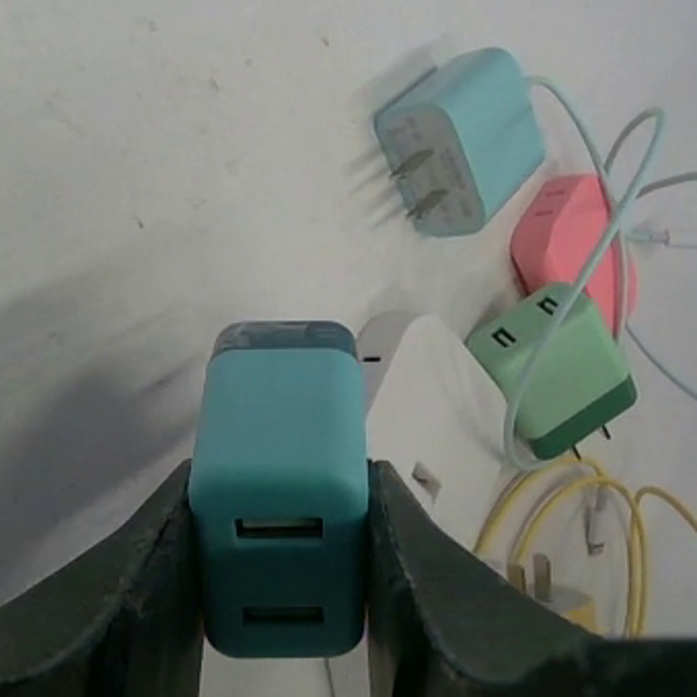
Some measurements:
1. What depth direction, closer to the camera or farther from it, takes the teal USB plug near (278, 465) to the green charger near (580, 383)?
Farther.
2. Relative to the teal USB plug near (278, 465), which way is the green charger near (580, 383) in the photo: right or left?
Right.
